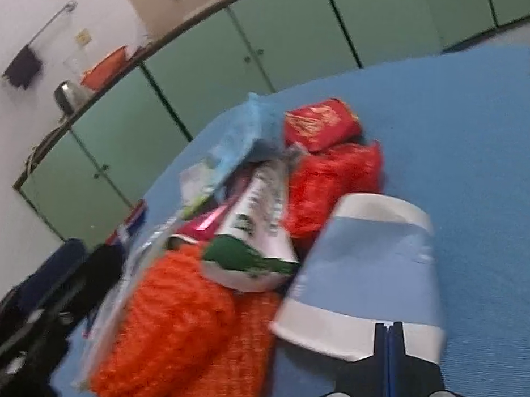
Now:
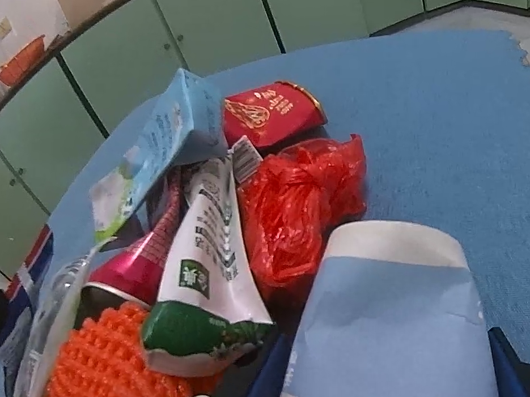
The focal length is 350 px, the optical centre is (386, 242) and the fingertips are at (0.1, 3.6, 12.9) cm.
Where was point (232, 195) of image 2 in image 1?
[285, 183]
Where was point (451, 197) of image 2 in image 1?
[445, 186]
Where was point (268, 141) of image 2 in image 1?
[319, 147]
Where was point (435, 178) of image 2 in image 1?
[438, 172]
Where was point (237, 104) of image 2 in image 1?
[297, 117]
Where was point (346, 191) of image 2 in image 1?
[362, 181]
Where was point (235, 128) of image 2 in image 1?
[293, 137]
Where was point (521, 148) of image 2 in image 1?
[507, 147]
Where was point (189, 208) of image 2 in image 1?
[249, 187]
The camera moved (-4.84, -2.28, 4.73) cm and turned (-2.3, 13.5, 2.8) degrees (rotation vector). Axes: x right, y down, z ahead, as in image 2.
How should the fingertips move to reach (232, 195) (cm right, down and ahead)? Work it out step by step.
Match in image 1: (285, 183)
Lens distortion: too large to triangulate
Depth by eye ≈ 15.4 cm
Right of the camera ≈ -7.4 cm
Down from the camera ≈ -2.2 cm
From the fingertips = (right, down, depth) - fingertips = (-7.4, -2.2, 15.4) - (0.1, 3.6, 12.9) = (-7.5, -5.8, 2.5) cm
Between the fingers? no
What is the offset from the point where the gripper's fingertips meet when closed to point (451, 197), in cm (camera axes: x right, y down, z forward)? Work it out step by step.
Match in image 1: (445, 186)
Lens distortion: small
Without the rotation = (445, 186) rotated by (2.3, -13.5, -2.8) degrees = (359, 171)
Parallax in x = 359 - 451 = -92 px
Pixels from centre = 359 - 386 = -27 px
Depth = (focal length * move right - pixels from centre * move ahead) / parallax = (350 * (-4.84) - (-27) * 4.73) / (-92) = (-1694 - (-127.71)) / (-92) = -1566.29 / (-92) = 17.0 cm
Right of the camera = (x - centre x) * depth / focal length = (451 - 386) * 17.0 / 350 = 3.2 cm
Down from the camera = (y - centre y) * depth / focal length = (197 - 242) * 17.0 / 350 = -2.2 cm
From the fingertips = (right, down, depth) - fingertips = (3.2, -2.2, 17.0) - (0.1, 3.6, 12.9) = (3.1, -5.8, 4.1) cm
Between the fingers? no
